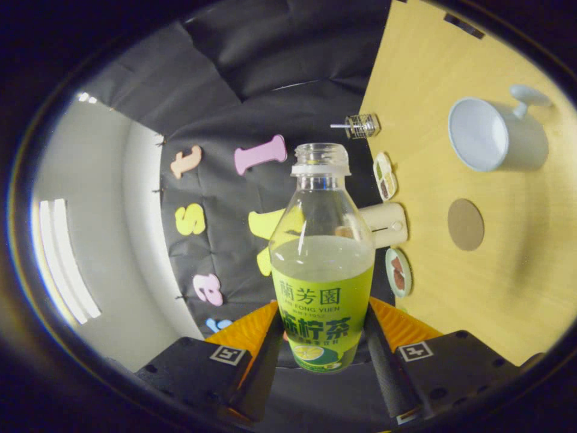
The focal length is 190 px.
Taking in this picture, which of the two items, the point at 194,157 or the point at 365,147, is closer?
the point at 365,147

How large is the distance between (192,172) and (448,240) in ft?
3.795

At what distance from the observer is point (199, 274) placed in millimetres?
1009

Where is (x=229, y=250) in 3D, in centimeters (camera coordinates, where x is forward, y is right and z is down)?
(94.3, -30.6, 19.4)

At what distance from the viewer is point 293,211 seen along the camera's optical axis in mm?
98

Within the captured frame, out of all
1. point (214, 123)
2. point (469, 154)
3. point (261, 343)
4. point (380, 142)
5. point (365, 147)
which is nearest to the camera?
point (261, 343)

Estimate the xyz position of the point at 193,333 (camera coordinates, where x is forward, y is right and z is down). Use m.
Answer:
(1.251, -0.912, 1.165)

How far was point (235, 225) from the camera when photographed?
93.2 centimetres

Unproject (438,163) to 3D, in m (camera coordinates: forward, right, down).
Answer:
(0.225, 0.231, -0.100)

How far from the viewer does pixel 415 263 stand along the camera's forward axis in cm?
37.8

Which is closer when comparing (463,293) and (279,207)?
(463,293)

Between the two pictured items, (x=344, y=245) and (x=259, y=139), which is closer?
(x=344, y=245)

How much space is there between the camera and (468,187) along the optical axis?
0.159 meters

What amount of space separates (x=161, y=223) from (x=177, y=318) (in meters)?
1.028

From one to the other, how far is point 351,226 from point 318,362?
0.113 m

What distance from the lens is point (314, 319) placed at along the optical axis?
3.47 inches

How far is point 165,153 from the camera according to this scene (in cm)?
104.3

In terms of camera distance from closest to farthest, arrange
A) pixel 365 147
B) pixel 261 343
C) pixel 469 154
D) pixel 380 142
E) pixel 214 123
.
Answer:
pixel 261 343
pixel 469 154
pixel 380 142
pixel 365 147
pixel 214 123

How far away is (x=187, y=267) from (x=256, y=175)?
760mm

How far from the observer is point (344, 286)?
83mm

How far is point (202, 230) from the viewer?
97.6 centimetres

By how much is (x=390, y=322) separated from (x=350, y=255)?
0.056m

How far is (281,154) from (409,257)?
0.707 meters
